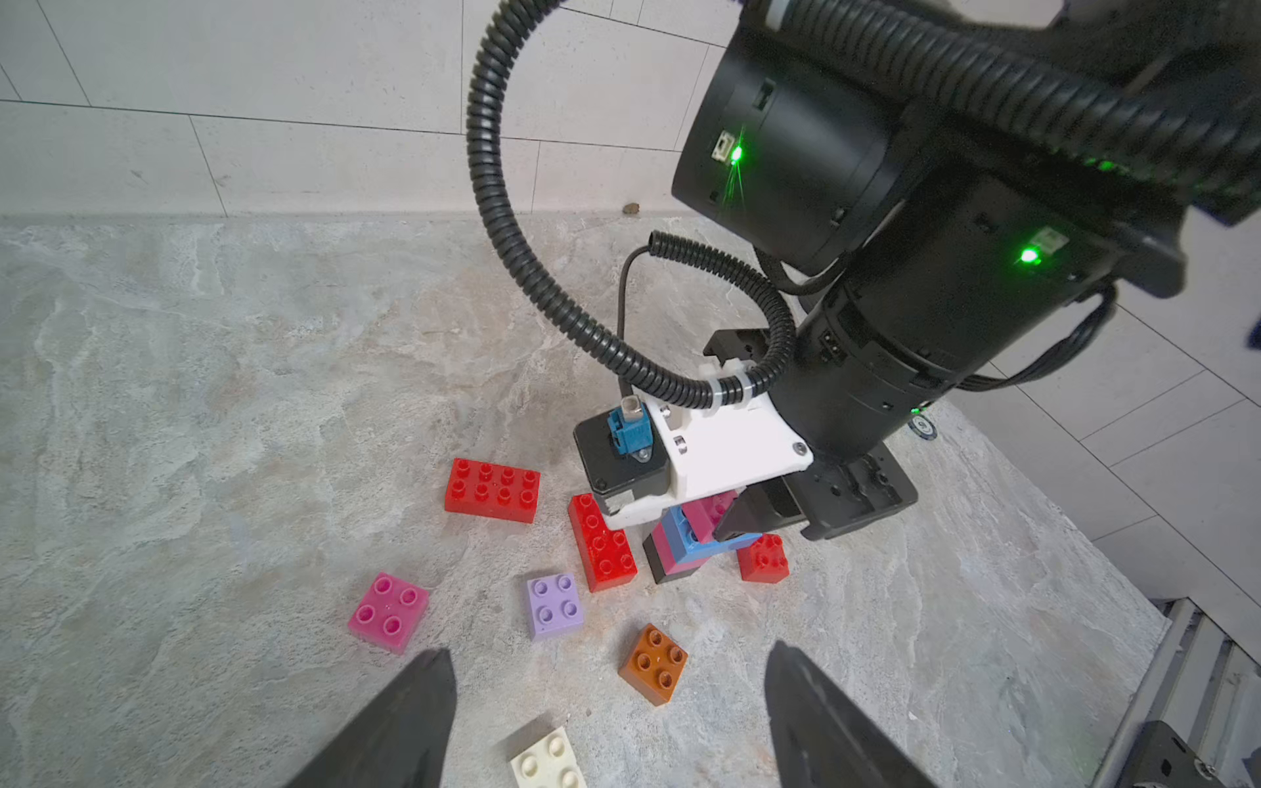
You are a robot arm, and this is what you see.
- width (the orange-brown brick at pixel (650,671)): 32 millimeters
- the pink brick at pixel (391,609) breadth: 34 millimeters
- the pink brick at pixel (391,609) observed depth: 249 millimeters
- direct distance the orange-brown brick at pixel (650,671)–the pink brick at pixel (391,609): 156 millimeters
